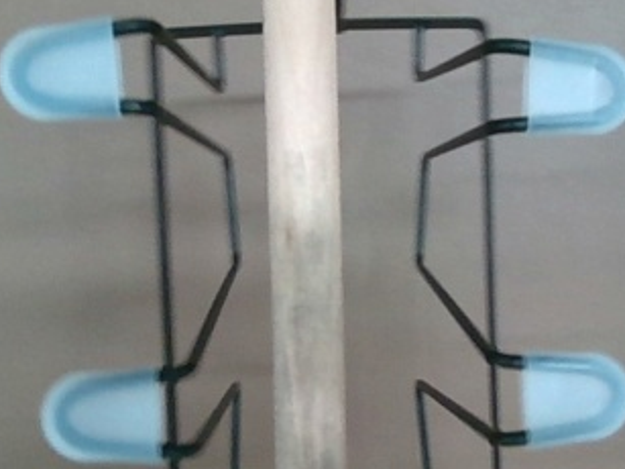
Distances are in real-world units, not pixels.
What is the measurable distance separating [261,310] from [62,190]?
130 millimetres

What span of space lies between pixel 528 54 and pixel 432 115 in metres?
0.27

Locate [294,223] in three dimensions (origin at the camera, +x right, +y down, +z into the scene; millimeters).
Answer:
(-3, -2, 142)

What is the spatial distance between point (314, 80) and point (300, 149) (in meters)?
0.01

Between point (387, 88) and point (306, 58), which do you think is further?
point (387, 88)

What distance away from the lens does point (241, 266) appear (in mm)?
453

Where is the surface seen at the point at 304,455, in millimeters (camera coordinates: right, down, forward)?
(-1, 40, 143)

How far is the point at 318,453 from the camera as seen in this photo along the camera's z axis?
0.14 m

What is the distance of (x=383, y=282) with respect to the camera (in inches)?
17.72

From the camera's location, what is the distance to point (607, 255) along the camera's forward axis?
0.44 metres

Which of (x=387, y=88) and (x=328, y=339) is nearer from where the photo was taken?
(x=328, y=339)

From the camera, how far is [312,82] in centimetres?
14.2

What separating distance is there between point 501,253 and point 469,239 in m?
0.02

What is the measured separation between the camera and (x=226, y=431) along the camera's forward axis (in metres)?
0.46

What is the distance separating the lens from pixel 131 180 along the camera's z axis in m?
0.45

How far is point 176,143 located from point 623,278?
266mm

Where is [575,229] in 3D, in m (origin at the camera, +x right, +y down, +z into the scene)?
(0.150, -0.003, 0.441)

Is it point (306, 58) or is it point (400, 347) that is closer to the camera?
point (306, 58)

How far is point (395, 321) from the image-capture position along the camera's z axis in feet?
1.48

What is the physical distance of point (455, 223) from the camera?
0.45 m
